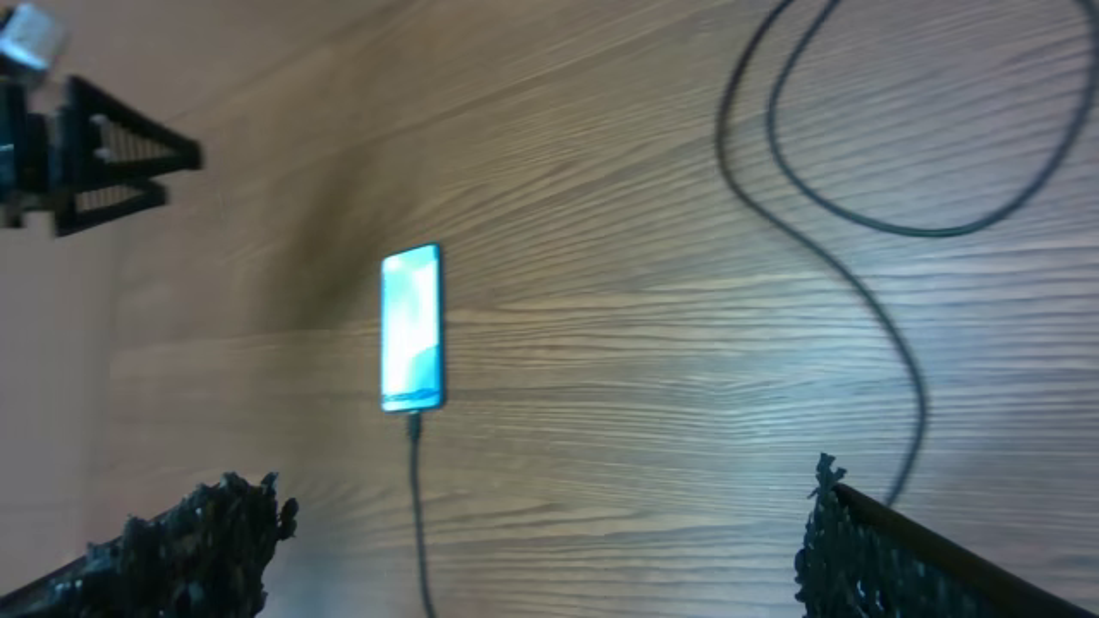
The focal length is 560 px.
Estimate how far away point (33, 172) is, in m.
0.33
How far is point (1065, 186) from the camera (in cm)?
30.8
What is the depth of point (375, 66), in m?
0.65
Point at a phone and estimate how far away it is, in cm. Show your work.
Pixel: (414, 266)
Opposite edges: (412, 249), (412, 411)
Apparent size = 411 − 249 = 162 px
True size ≈ 15.6 cm
Distance from the camera = focal length × true size / apparent size = 560 × 15.6 / 162 = 53.9 cm
